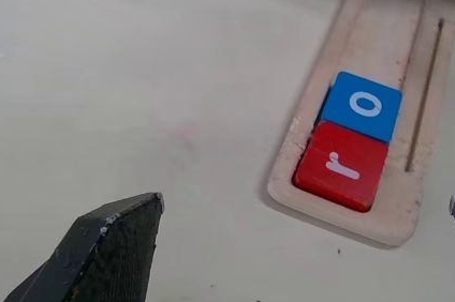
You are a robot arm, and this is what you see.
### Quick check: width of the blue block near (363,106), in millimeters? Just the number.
29

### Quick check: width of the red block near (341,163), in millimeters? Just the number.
29

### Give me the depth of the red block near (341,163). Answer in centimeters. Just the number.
15.8

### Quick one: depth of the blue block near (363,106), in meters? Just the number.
0.173

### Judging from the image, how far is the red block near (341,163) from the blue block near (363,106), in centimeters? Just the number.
3.0

